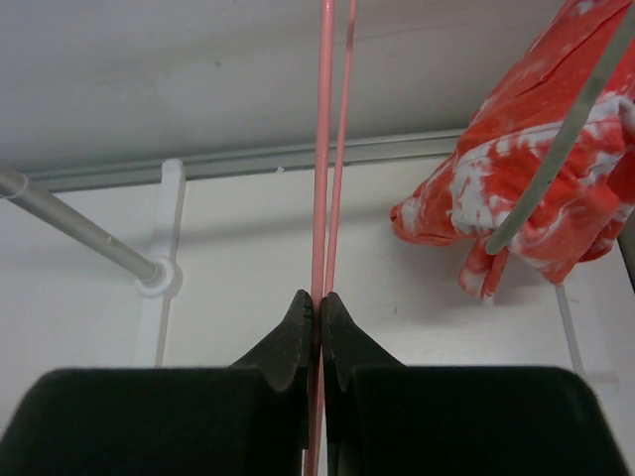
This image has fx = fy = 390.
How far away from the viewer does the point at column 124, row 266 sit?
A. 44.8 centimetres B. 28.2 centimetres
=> A
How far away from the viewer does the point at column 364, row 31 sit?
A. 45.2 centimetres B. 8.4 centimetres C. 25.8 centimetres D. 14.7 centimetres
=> A
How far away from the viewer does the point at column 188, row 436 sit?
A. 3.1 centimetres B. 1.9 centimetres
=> A
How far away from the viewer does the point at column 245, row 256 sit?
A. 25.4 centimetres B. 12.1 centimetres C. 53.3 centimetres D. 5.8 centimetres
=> C
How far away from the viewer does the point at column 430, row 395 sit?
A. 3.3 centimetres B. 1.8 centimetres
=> A
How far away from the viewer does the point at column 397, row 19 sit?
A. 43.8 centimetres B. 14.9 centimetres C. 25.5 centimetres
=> A
